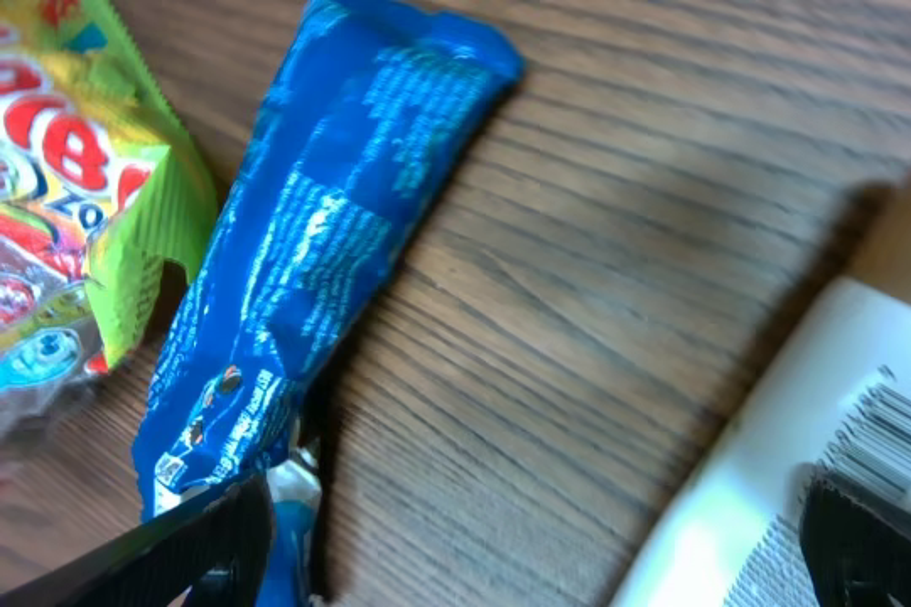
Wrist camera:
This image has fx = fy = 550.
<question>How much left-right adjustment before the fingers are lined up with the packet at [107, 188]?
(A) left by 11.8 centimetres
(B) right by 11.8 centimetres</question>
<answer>(A)</answer>
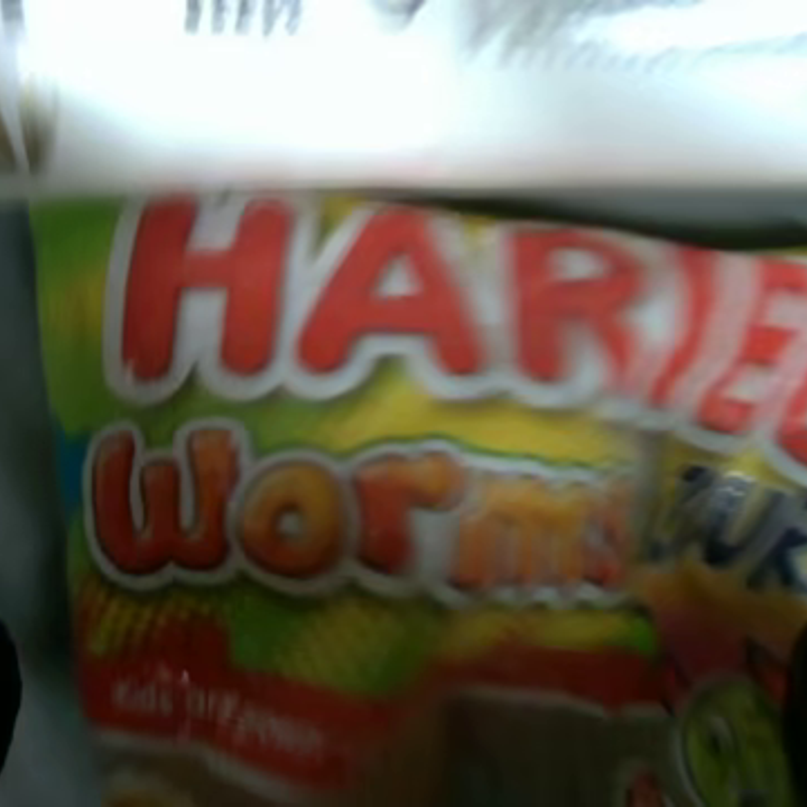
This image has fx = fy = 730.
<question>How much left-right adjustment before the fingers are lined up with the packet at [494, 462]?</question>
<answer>Right by 1.5 centimetres</answer>
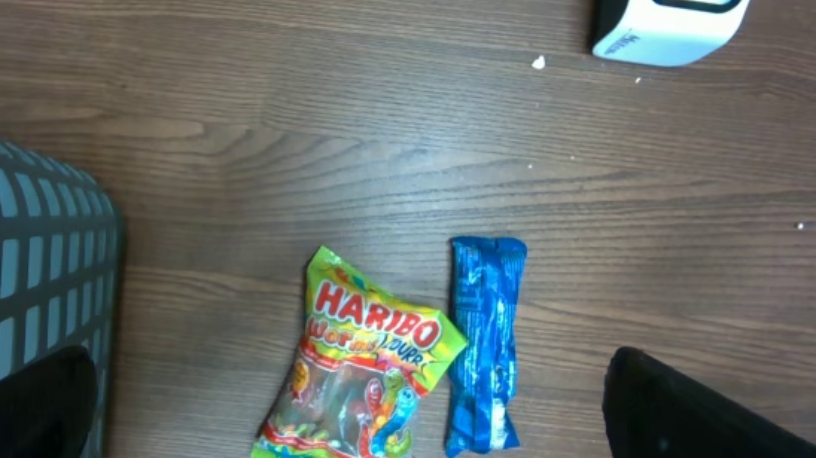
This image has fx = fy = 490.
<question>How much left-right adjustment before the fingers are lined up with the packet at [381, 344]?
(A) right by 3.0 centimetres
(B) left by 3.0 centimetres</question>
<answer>(A)</answer>
